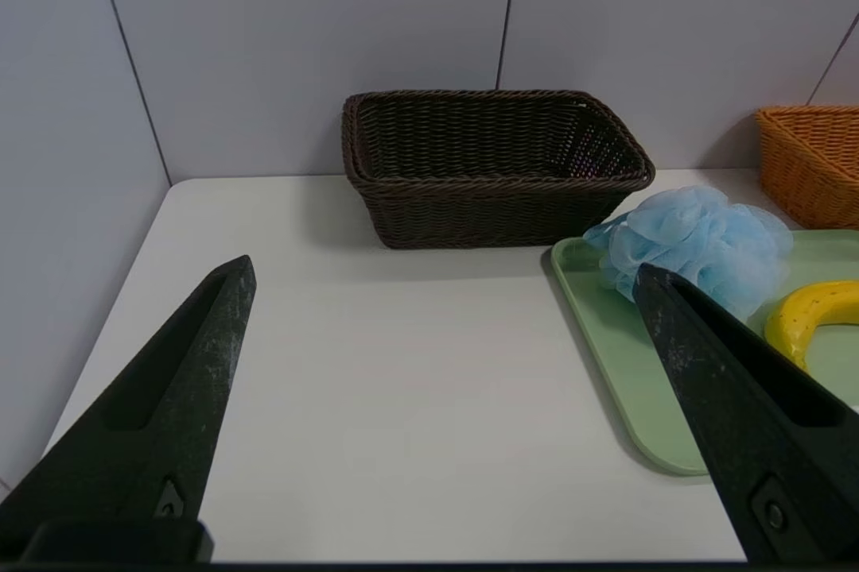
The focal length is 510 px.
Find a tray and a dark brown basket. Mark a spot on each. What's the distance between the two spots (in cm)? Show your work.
Tray: pixel (858, 354), depth ≈ 44.2 cm
Dark brown basket: pixel (480, 187), depth ≈ 45.0 cm
Gap across the image ≈ 36.1 cm
Depth gap = 45.0 - 44.2 = 0.8 cm
Total distance = √(gap across the image² + depth gap²) = √(36.1² + 0.8²) = 36.1 cm
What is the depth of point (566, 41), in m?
0.564
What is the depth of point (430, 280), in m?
0.508
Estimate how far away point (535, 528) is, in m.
0.330
